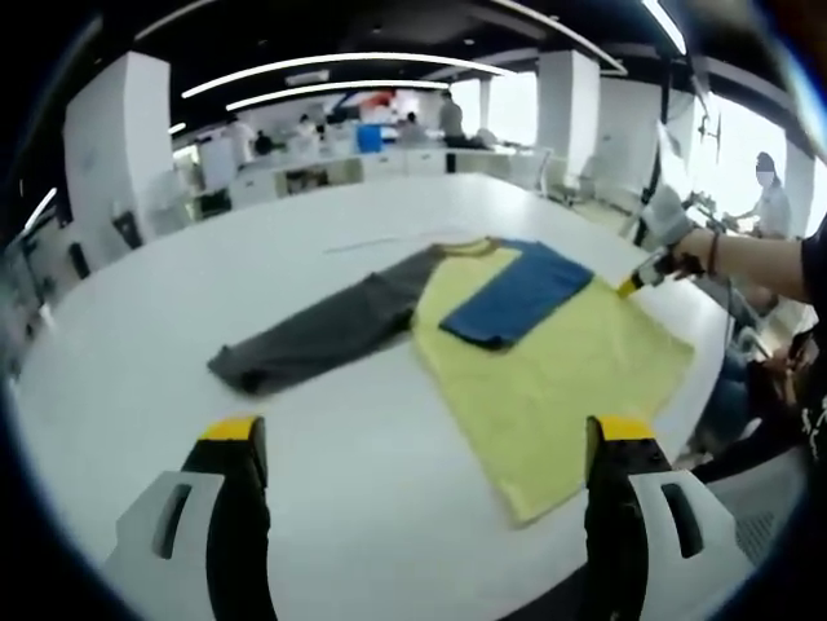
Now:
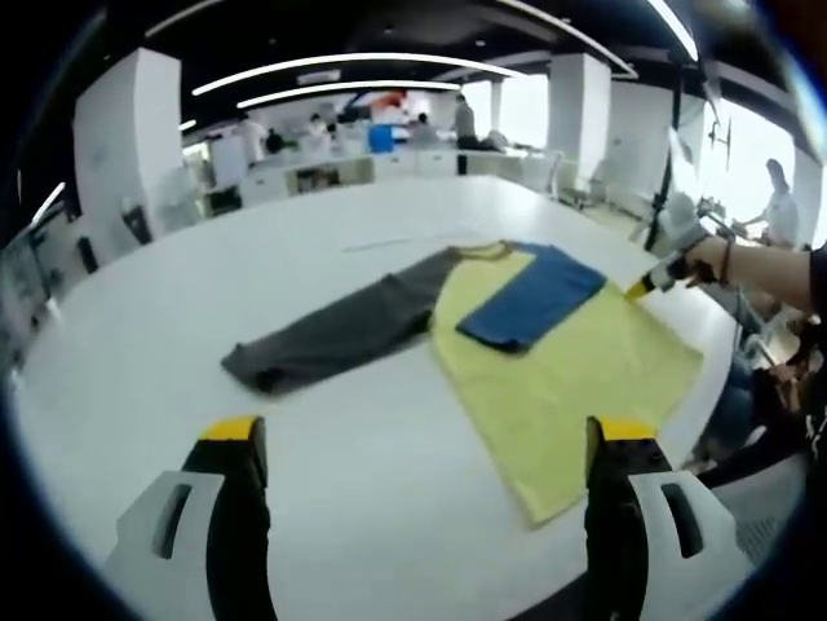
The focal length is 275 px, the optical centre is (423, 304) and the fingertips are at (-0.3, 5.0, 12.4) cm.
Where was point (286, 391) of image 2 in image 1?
[271, 391]
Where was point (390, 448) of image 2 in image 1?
[374, 447]
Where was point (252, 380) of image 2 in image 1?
[238, 381]
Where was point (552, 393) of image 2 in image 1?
[538, 390]
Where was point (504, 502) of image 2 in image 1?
[490, 501]
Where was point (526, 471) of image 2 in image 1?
[511, 469]
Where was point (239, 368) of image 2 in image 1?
[226, 369]
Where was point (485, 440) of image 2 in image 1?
[468, 438]
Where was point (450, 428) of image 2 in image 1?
[433, 427]
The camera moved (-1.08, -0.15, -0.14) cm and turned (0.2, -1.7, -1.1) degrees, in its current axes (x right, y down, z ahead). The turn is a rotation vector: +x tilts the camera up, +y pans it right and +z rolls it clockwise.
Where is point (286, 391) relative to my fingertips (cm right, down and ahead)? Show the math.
In image 1: (271, 391)
Lens distortion: too large to triangulate
Depth ≈ 24.8 cm
Right of the camera ≈ -14.1 cm
Down from the camera ≈ 9.0 cm
Offset = (right, down, depth) − fingertips = (-14.1, 9.0, 24.8) − (-0.3, 5.0, 12.4) = (-13.8, 4.0, 12.4) cm
If I closed now, would that point be between the fingertips? no
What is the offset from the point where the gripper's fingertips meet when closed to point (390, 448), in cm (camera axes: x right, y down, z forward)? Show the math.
In image 1: (374, 447)
Lens distortion: too large to triangulate
Depth ≈ 20.7 cm
Right of the camera ≈ -2.7 cm
Down from the camera ≈ 12.1 cm
Offset = (right, down, depth) − fingertips = (-2.7, 12.1, 20.7) − (-0.3, 5.0, 12.4) = (-2.4, 7.1, 8.3) cm
If I closed now, would that point be between the fingertips? no
